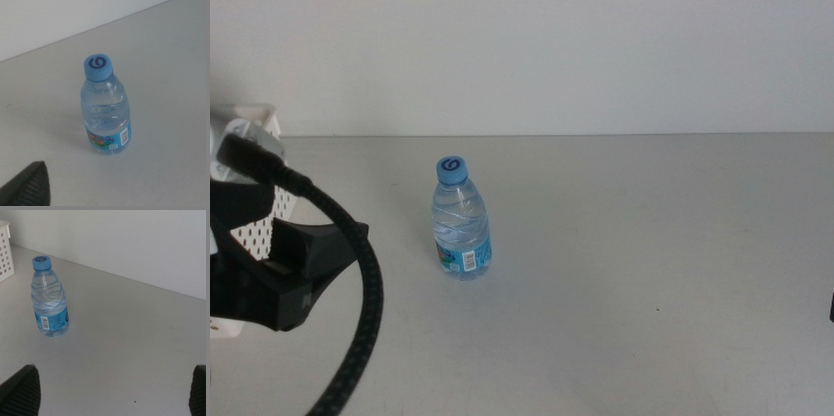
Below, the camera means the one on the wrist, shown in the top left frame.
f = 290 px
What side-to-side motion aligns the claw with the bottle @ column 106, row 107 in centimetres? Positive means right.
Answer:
-3
